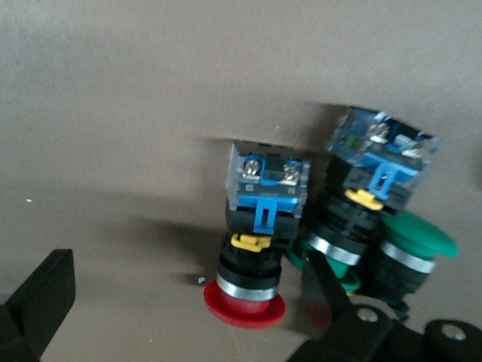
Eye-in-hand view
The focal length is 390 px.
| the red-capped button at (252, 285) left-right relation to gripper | right |
